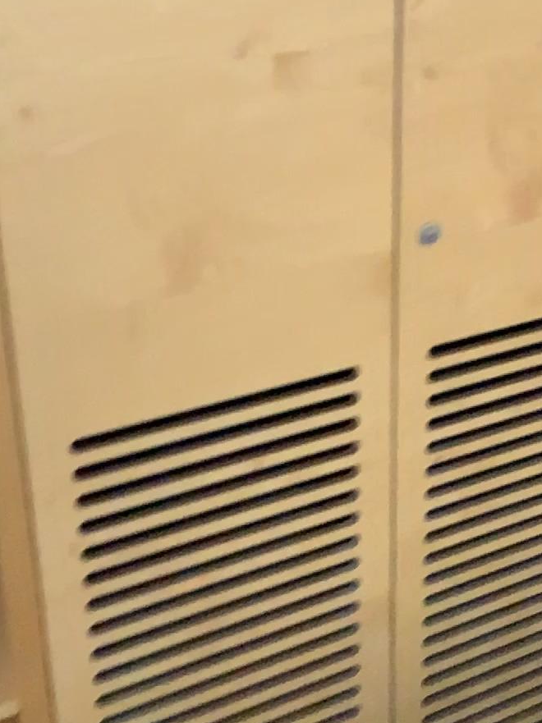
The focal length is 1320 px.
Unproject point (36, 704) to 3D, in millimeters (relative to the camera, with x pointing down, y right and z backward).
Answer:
(440, -299, -1675)

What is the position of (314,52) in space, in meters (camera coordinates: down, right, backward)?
(-0.36, 0.05, -1.56)

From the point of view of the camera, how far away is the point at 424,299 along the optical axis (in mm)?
1775

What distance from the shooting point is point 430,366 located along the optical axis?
182 cm

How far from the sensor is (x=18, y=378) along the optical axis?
4.93ft

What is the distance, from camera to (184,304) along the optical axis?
1.58m

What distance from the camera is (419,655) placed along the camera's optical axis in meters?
1.99

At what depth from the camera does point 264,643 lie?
1.82 metres

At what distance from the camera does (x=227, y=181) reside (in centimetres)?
156

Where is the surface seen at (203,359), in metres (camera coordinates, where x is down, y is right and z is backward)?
(0.00, -0.08, -1.62)

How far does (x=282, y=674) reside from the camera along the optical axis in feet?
6.10

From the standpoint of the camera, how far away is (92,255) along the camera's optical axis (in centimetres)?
150
